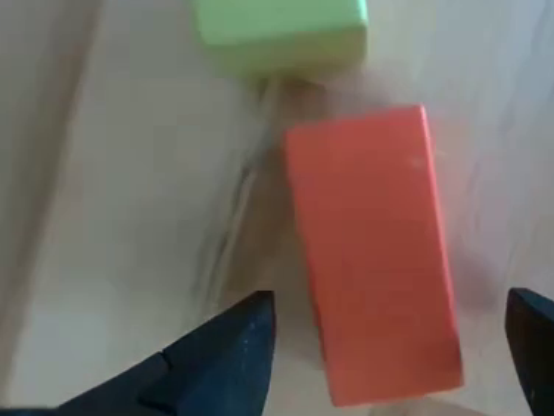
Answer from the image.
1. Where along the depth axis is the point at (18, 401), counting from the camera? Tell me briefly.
Around 12.9 centimetres.
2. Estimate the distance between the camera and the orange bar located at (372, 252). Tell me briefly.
It's roughly 9.6 centimetres from the lens.
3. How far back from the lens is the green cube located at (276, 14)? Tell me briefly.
Estimated at 8.2 centimetres.
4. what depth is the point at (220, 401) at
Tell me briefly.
The depth is 7.4 centimetres.
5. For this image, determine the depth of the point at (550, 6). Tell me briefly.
The depth is 10.0 centimetres.
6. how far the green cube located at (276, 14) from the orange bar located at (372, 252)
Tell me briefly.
Around 4.8 centimetres, point to point.
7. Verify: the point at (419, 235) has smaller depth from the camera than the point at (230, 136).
Yes.
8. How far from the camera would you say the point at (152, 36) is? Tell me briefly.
Close to 11.5 centimetres.
